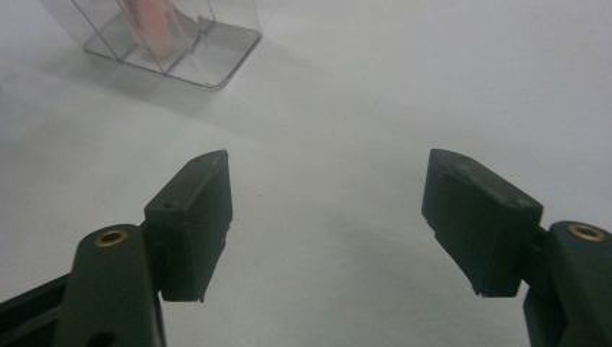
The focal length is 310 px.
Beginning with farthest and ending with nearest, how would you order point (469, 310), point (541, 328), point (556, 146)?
point (556, 146), point (469, 310), point (541, 328)

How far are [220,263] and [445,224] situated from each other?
95 millimetres

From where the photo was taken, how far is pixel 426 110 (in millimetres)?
169

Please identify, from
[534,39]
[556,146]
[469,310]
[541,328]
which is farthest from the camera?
[534,39]

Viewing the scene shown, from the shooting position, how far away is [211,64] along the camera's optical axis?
183 millimetres

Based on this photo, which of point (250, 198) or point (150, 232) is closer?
point (150, 232)

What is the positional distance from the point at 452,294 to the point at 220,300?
0.093 meters

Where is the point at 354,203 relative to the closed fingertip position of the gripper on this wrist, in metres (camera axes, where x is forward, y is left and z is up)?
(0.033, -0.014, -0.007)

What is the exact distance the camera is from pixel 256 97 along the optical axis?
0.611ft

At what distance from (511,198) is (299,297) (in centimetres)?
8.8

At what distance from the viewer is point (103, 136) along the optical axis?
18.3cm

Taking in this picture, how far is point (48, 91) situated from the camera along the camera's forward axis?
8.21 inches

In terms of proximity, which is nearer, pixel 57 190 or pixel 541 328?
pixel 541 328

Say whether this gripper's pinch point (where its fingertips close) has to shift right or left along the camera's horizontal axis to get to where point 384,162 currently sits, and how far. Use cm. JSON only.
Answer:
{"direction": "right", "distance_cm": 3.0}

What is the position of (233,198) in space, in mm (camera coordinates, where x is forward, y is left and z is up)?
(153, 35, -12)

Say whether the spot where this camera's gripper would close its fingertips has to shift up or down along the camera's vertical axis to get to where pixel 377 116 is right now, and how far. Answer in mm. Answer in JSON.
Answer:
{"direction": "up", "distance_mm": 37}

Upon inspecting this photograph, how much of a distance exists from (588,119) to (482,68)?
5.7 cm

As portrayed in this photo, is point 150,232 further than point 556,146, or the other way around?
point 556,146

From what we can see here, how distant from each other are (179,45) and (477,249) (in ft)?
0.559

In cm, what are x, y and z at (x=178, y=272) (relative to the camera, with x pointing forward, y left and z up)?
(7.1, 2.9, -2.3)

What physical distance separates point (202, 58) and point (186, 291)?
0.469 ft

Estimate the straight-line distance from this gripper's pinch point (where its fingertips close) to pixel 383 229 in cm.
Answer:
4.1

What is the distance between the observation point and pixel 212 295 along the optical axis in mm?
131

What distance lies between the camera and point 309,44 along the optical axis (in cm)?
20.6

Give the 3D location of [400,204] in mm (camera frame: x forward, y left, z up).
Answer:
(143, -43, -14)

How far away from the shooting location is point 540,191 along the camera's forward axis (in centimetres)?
14.0

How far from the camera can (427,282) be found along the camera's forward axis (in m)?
0.125
